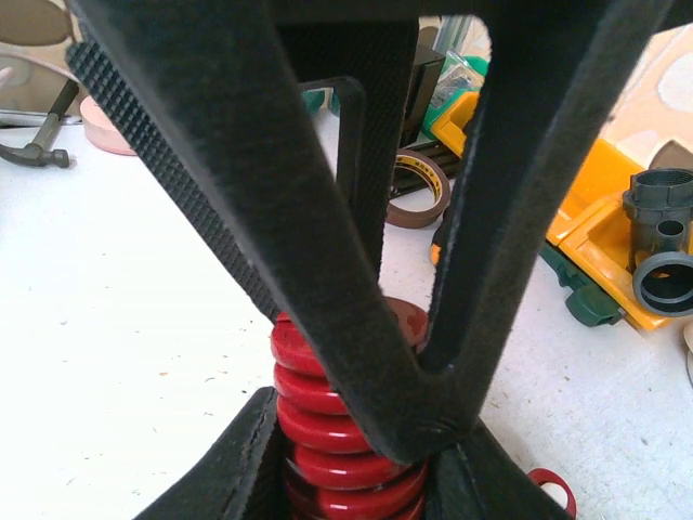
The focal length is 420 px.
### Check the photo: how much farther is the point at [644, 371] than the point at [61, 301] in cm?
7.7 centimeters.

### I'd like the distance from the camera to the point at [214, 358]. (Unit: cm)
30.5 centimeters.

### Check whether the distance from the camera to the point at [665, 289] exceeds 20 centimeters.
Yes.

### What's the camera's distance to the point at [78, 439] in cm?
25.1 centimeters.

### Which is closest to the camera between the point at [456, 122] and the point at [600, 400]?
The point at [600, 400].

